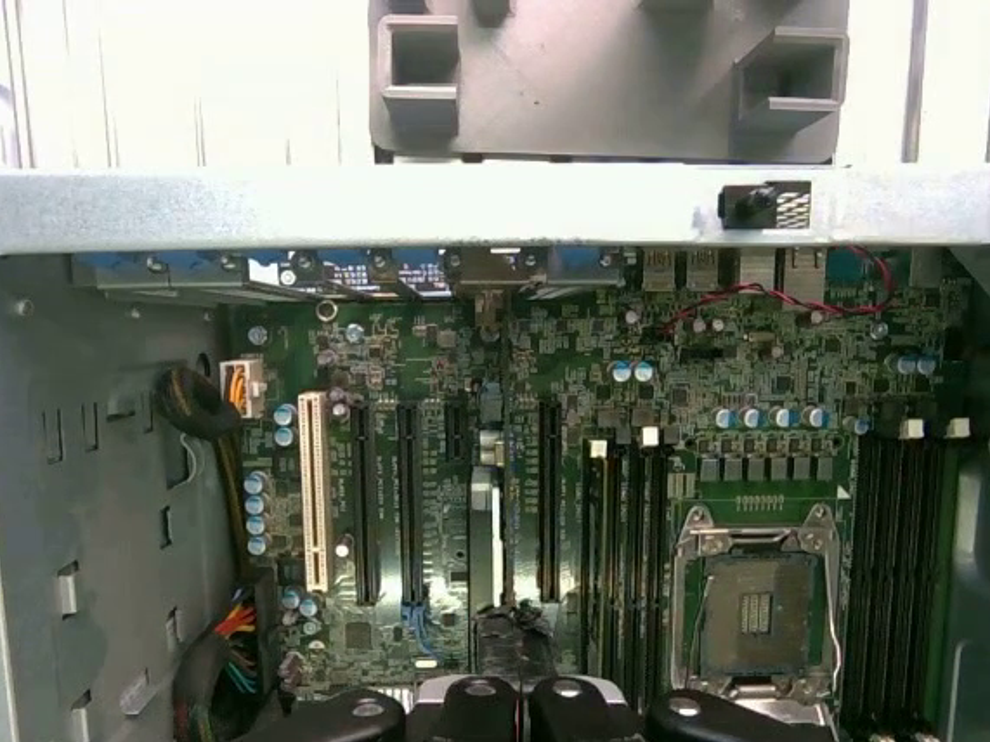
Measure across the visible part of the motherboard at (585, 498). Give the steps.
Physical span: about 31.2 cm
Edge pixels: (245, 490), (946, 507)
Span in the image = sqrt((946 - 245)^2 + (507 - 490)^2) = 701 px
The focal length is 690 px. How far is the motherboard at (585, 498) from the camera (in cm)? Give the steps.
Depth = focal length * physical span / span in the image = 690 * 31.2 / 701 = 30.7 cm
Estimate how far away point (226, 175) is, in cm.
14.1
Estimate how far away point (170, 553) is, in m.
0.248
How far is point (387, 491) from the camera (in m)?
0.303
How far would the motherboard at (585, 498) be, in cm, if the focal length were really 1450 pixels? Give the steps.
Depth = focal length * physical span / span in the image = 1450 * 31.2 / 701 = 64.5 cm
